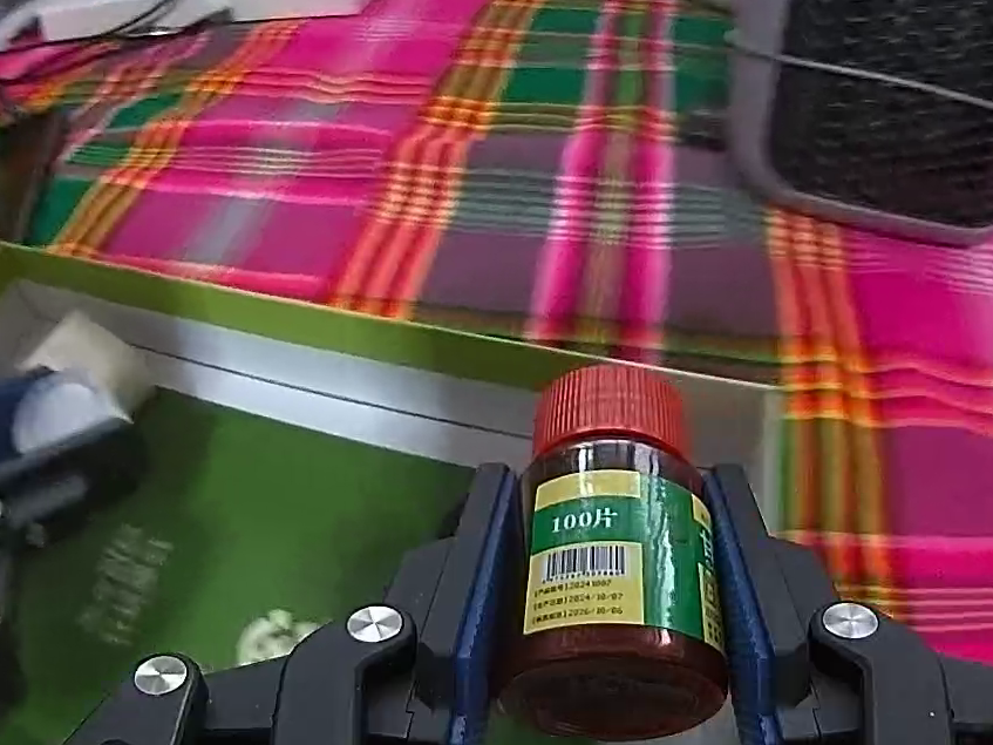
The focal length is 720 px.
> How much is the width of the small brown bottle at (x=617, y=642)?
Looks like 2.6cm.
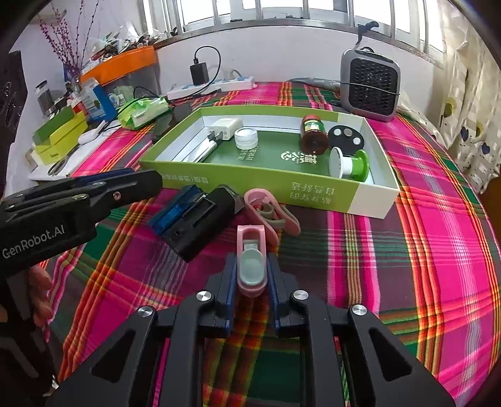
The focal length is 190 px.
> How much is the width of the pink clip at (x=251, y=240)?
Looks like 1.7cm.
